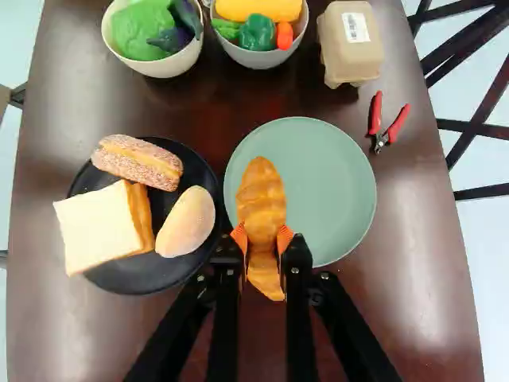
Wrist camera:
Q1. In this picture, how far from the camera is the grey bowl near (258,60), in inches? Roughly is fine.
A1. about 13 inches

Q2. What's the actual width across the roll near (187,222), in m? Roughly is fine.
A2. about 0.06 meters

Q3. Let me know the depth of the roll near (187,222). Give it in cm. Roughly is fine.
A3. about 27 centimeters

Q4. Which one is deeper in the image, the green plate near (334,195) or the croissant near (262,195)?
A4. the green plate

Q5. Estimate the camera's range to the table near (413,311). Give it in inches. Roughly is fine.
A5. about 12 inches

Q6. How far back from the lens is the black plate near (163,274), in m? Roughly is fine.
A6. about 0.30 meters

